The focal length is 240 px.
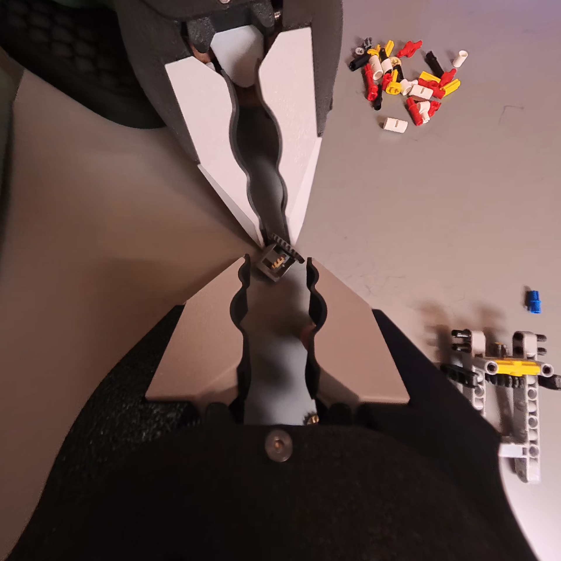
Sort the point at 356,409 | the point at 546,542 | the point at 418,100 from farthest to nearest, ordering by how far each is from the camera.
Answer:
the point at 418,100 > the point at 546,542 > the point at 356,409

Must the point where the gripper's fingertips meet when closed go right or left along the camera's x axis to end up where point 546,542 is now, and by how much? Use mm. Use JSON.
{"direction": "right", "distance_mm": 154}

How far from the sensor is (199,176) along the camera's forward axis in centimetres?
17.5

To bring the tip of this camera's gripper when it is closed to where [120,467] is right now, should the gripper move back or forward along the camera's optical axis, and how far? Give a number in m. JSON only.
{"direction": "back", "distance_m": 0.105}

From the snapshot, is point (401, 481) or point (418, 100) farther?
point (418, 100)

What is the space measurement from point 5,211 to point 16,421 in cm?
13.7

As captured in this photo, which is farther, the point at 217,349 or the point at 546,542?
the point at 546,542

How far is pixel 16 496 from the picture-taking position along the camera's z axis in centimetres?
13.0

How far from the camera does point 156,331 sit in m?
0.081

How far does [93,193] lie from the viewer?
168 millimetres

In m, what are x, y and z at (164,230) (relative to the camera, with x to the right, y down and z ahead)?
(-0.081, -0.035, 0.165)

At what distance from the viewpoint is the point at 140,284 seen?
6.17 inches

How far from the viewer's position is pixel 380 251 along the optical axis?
169 millimetres

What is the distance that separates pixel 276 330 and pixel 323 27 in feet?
0.499

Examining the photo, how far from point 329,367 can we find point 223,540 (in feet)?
0.141

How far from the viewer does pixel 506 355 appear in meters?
0.142

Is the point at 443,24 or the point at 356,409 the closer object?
the point at 356,409

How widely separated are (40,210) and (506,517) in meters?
0.258

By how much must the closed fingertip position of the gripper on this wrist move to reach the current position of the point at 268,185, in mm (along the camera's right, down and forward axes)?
(-9, -57, 23)

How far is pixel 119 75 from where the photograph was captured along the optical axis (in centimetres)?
16.6

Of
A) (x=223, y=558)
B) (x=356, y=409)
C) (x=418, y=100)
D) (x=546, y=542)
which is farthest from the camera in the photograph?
(x=418, y=100)

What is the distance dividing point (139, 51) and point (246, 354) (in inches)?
5.31

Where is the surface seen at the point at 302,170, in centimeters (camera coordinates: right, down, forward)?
(1.2, -5.9, 12.7)

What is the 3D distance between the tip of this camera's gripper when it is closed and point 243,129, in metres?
0.113

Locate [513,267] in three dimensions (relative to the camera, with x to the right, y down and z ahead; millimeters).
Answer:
(169, -10, 171)

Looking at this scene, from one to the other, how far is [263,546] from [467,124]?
0.280 meters

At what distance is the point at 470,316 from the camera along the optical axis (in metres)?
0.162
